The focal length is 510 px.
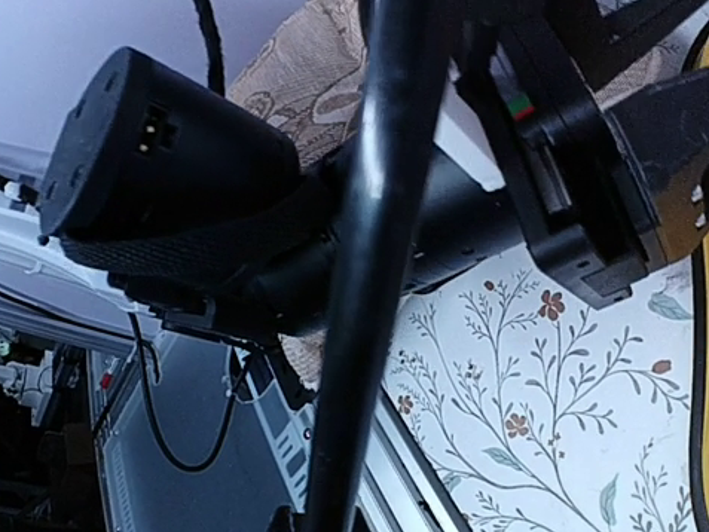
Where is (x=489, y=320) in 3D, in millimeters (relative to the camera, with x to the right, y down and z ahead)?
(90, 36, 329)

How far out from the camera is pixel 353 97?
38.3 centimetres

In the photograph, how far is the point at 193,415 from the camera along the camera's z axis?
564 millimetres

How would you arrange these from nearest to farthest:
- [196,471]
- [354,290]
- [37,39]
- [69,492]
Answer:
[354,290], [37,39], [196,471], [69,492]

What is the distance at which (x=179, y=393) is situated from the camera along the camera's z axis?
23.89 inches

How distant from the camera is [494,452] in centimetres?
29.6

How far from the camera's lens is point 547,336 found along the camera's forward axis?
0.296 meters

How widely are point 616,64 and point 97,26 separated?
49.9 cm

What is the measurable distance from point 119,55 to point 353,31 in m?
0.330

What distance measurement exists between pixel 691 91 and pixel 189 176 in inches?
4.66

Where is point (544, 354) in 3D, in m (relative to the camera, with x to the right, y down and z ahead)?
(0.117, 0.053, 0.293)

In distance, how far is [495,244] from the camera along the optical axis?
0.471ft

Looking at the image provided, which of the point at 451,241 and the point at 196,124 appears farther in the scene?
the point at 451,241

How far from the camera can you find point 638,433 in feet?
0.775

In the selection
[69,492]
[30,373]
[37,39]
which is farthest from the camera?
[69,492]

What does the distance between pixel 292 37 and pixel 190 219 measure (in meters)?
0.370

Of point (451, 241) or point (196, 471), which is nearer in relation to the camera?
point (451, 241)

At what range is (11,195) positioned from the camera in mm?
186

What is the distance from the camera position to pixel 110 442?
2.430 ft

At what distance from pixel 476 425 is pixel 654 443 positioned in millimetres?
117

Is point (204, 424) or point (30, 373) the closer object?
point (204, 424)

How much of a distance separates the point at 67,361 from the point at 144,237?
3.740 ft

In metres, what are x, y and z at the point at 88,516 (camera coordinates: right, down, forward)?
(-1.476, 1.425, 2.343)
